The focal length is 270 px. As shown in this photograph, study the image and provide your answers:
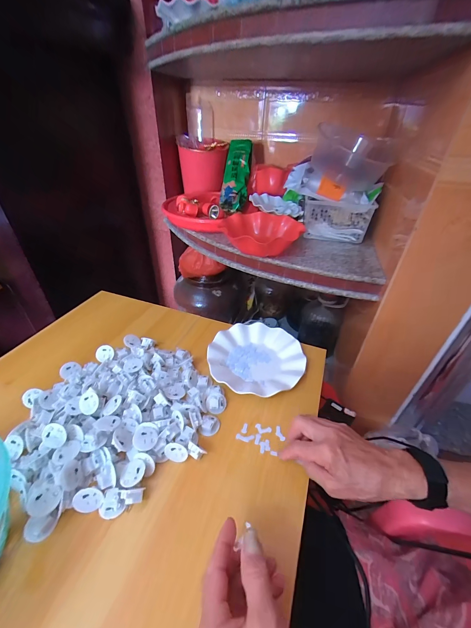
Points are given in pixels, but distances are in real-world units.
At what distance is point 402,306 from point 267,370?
0.390 metres

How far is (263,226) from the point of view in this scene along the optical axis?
0.859 meters

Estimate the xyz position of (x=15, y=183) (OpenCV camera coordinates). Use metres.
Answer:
(-0.954, -0.564, 1.153)

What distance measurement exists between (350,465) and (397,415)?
0.657 metres

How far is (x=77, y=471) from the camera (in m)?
0.335

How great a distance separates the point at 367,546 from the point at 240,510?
173mm

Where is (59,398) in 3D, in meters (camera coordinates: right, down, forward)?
(-0.280, 0.135, 0.423)

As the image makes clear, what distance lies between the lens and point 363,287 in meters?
0.655

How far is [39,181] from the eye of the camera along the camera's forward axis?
1167 millimetres

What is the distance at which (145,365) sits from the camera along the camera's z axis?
0.488m

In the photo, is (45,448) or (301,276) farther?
(301,276)

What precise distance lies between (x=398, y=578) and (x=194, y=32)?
1028mm

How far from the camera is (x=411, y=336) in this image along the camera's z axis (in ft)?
2.276

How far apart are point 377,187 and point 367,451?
0.795 metres

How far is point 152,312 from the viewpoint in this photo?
2.143 feet

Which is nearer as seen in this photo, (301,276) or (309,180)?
(301,276)

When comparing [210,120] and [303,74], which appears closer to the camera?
[303,74]

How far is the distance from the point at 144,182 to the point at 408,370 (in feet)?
3.684

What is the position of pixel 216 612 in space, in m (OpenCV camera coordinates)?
(-0.015, 0.236, 0.210)

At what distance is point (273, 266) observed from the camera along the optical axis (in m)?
0.723

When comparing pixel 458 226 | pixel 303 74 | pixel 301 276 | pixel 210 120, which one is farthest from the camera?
pixel 210 120

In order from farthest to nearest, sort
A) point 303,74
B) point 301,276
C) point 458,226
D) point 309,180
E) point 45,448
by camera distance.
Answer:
1. point 303,74
2. point 309,180
3. point 301,276
4. point 458,226
5. point 45,448

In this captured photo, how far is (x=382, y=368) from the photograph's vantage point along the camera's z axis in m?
0.775
